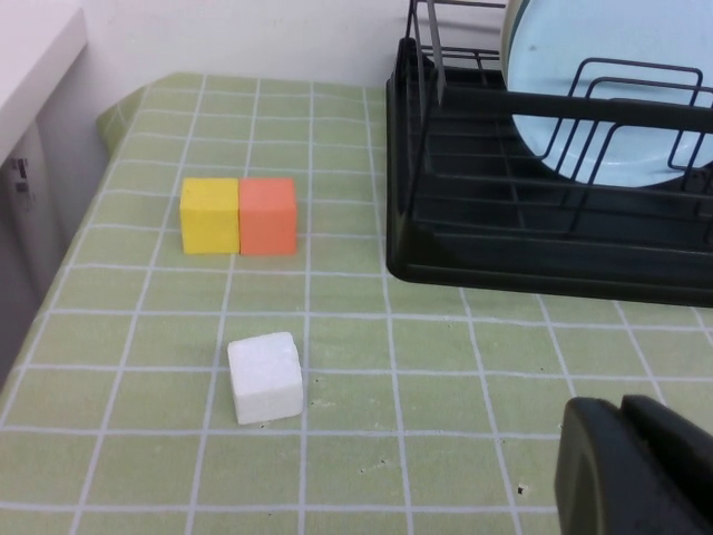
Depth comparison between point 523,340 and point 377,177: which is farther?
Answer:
Point 377,177.
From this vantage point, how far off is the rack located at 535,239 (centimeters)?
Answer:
43.8cm.
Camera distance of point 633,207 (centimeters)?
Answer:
49.6cm.
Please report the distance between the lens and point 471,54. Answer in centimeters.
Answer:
67.3cm.
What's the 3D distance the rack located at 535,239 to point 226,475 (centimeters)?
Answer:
24.4cm.
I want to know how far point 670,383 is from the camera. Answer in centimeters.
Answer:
39.0cm.
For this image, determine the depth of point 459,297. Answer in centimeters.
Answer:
43.6cm.
